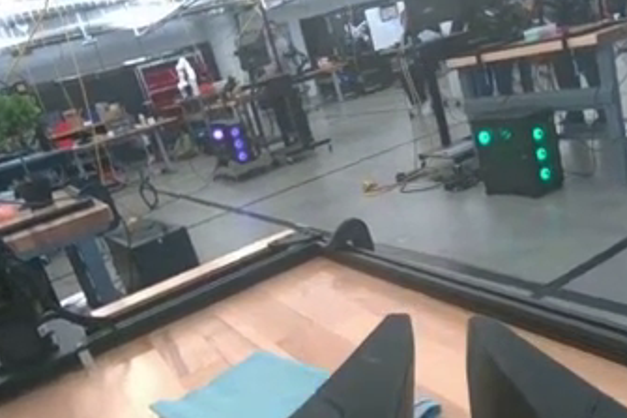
### From this vantage point, how far off is the teal cloth at (225, 417) (meters)? Round it.
0.47 meters

### Tell me the horizontal and vertical moves to align the end effector with the teal cloth at (225, 417). Use meters. Round it.
0.14 meters left and 0.23 meters down

